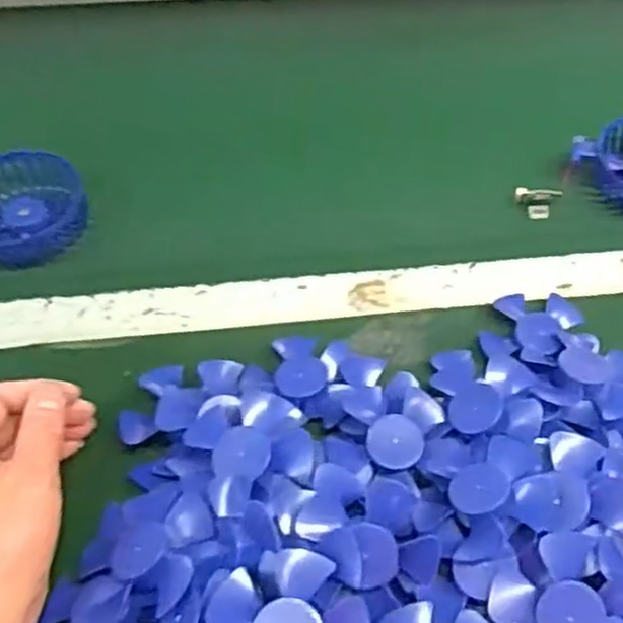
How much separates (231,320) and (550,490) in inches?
9.31

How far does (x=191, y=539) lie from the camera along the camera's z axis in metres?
0.39

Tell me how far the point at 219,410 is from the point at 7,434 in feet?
0.36

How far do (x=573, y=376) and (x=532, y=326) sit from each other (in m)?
0.05

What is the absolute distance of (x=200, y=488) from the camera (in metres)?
0.41

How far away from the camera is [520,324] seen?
18.39 inches

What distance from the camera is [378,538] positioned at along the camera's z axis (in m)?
0.36

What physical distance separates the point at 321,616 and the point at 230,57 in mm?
616

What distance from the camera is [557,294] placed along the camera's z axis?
1.595ft

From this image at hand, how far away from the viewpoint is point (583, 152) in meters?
0.55

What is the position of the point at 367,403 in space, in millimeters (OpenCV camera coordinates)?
(34, 53, 433)

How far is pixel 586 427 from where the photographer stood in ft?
1.36

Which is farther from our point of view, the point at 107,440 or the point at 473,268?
the point at 473,268

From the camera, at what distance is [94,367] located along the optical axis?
1.618 ft

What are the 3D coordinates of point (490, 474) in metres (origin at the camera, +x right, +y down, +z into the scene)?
(0.093, 0.084, 0.382)

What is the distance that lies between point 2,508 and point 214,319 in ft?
0.59

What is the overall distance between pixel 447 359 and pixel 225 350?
14.0cm

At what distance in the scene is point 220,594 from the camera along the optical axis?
1.154 feet

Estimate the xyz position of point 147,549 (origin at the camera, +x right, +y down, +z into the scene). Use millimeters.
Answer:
(-80, 119, 388)
